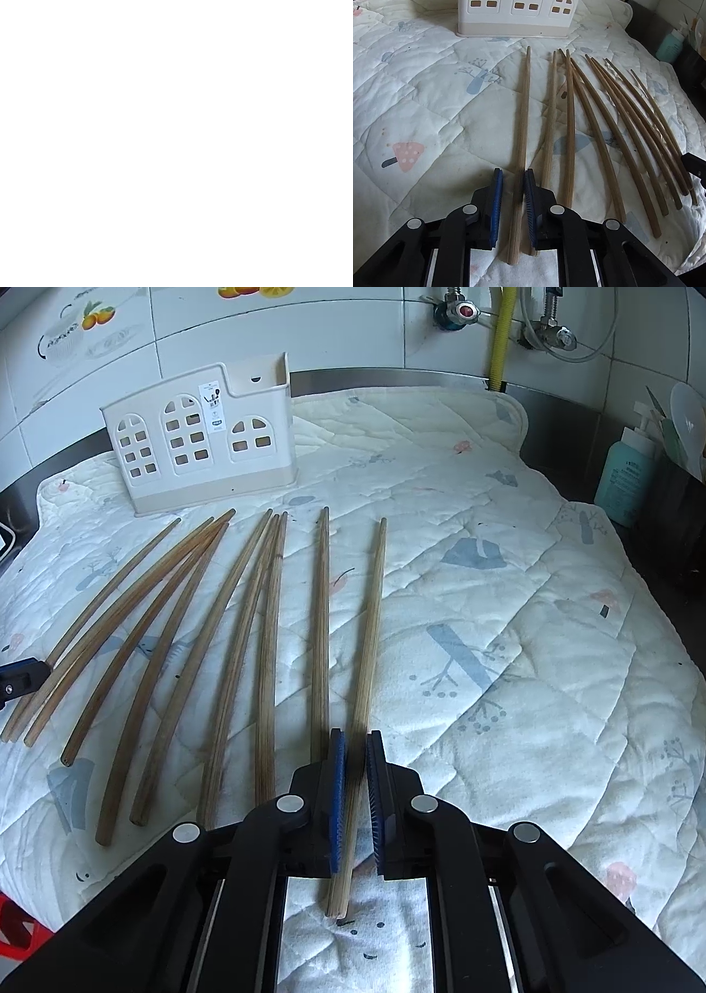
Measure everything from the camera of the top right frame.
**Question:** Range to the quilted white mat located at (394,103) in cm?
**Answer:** About 13.5 cm.

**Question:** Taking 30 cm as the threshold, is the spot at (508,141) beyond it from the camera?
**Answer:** no

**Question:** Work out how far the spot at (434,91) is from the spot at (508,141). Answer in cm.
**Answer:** The distance is about 8.9 cm.

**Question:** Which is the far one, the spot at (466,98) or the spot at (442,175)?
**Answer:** The spot at (466,98), it's more distant.

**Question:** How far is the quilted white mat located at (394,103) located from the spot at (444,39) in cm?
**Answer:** About 13.1 cm, straight-line.

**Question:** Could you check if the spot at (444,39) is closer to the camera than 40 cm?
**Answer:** yes

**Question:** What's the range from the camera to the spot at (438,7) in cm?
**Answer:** Estimated at 24.7 cm.

